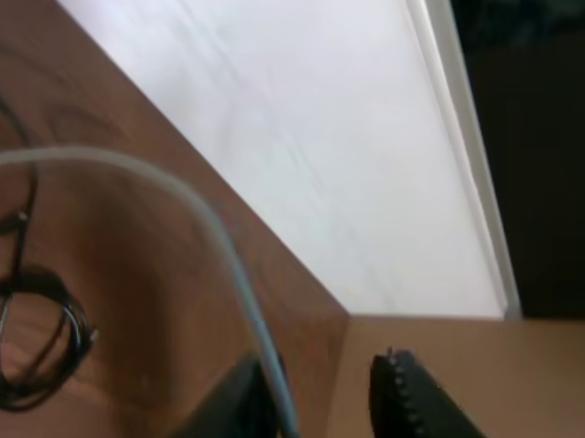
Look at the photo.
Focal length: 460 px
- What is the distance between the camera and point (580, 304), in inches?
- Maybe 32.7 in.
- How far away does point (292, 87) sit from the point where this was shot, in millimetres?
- About 515 mm.
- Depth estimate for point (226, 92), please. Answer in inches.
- Looks like 21.7 in.
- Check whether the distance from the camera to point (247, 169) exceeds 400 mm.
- yes
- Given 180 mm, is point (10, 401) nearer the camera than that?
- no
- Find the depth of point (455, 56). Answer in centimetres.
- Roughly 45.2 cm.
